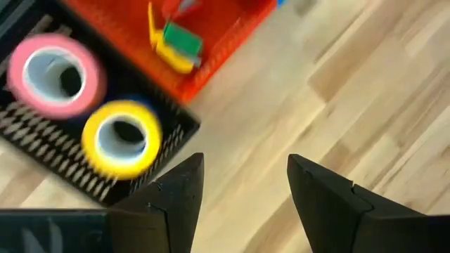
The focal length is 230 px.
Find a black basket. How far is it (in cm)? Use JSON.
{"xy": [46, 138], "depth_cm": 19.9}
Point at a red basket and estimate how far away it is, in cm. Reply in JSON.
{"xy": [223, 21], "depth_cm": 23.0}
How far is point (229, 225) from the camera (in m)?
0.272
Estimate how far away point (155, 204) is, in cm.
6.2
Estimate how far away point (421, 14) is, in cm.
27.5
